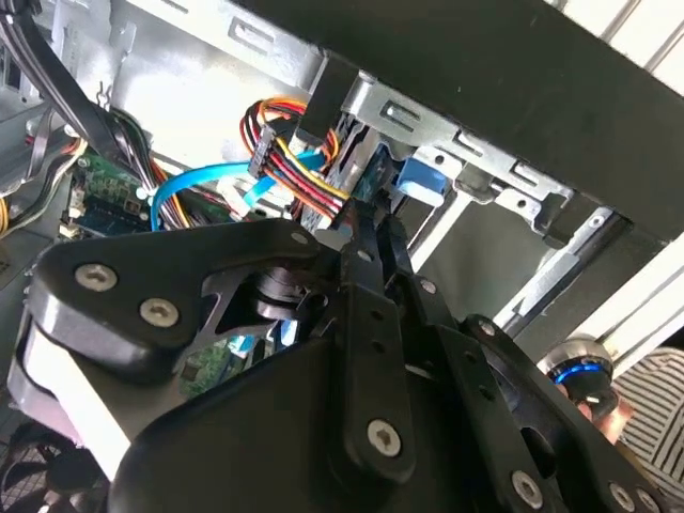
In reality, the blue bracket is 0.7 in wide.
The picture puts the blue bracket at a depth of 5.8 in.
